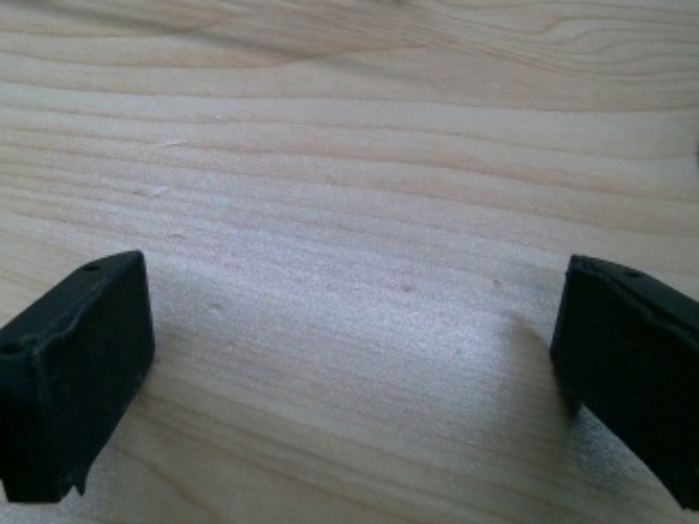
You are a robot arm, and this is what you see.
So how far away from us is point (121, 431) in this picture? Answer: 0.089 meters
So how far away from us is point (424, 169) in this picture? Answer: 0.122 meters
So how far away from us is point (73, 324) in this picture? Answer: 0.060 meters
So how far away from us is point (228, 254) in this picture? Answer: 0.107 meters
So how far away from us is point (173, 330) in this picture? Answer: 0.098 meters
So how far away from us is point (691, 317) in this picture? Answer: 0.069 meters
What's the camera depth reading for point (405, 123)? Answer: 0.129 meters
